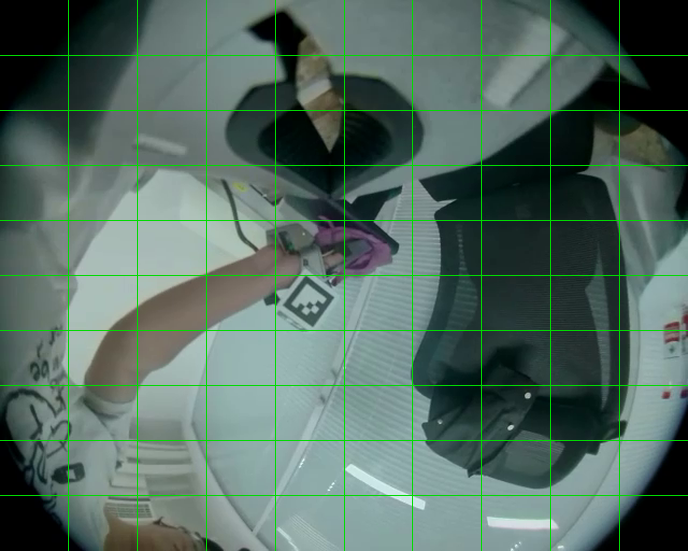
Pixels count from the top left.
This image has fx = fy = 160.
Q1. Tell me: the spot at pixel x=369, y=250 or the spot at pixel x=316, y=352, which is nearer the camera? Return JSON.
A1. {"result": "spot at pixel x=369, y=250"}

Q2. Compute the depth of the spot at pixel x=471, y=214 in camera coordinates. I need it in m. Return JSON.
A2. {"result_m": 0.346}

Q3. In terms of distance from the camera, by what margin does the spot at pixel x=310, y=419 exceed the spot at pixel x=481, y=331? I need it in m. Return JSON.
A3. {"result_m": 0.202}

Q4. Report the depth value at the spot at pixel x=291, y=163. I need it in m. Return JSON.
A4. {"result_m": 0.068}

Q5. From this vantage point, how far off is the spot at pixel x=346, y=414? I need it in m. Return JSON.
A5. {"result_m": 0.457}

